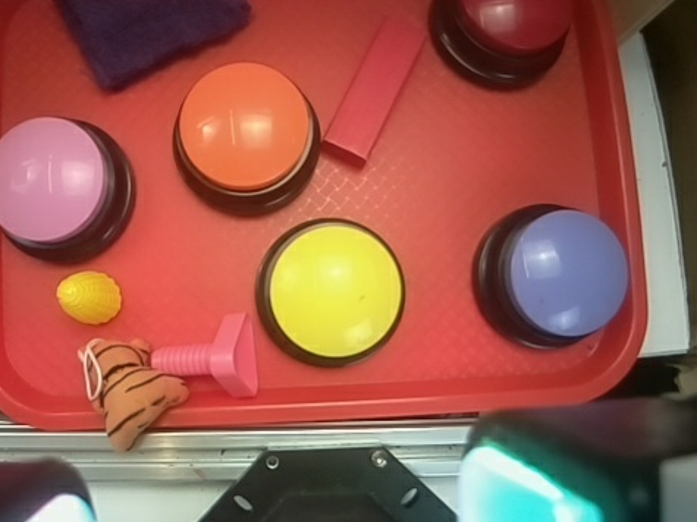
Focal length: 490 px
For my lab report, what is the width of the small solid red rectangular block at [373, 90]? 1.1 inches
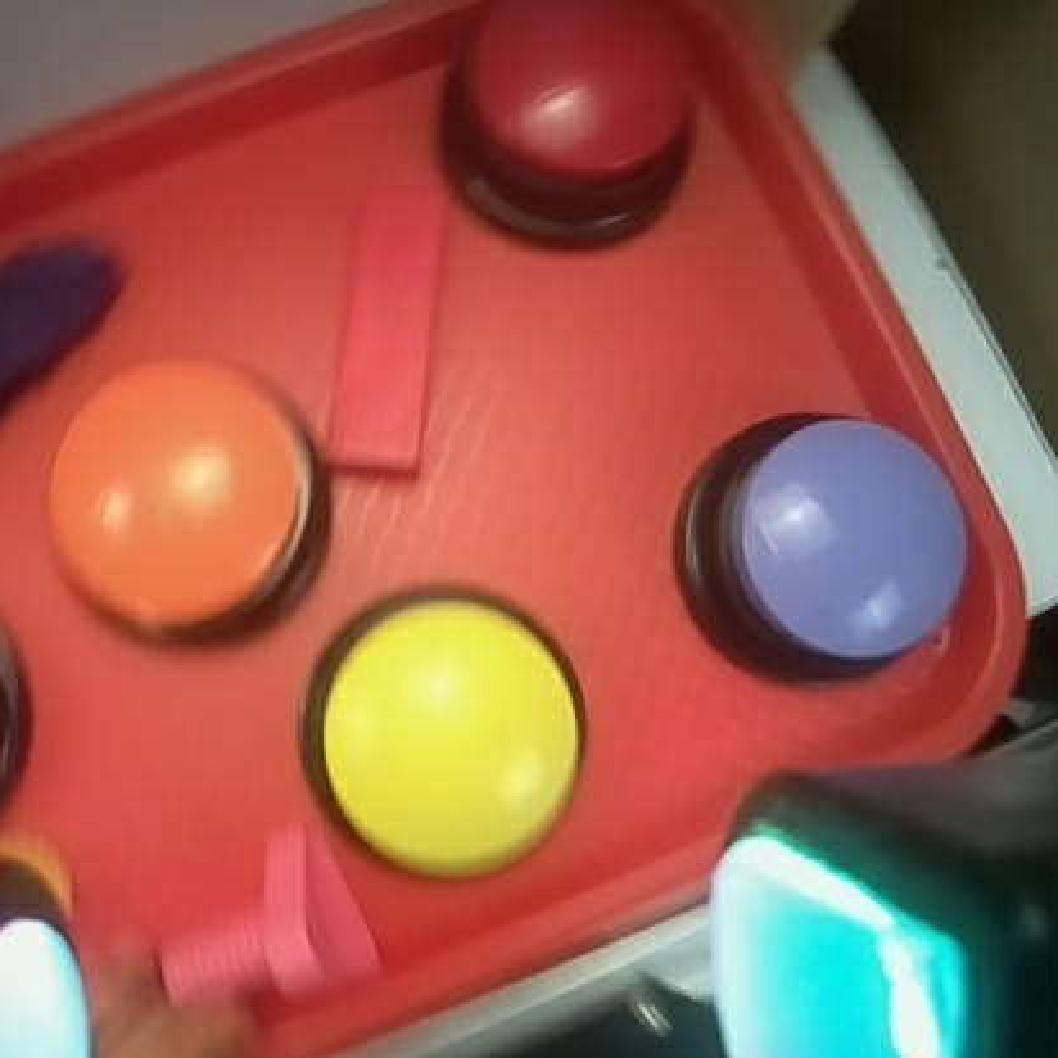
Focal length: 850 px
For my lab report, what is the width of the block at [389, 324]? 1.1 inches
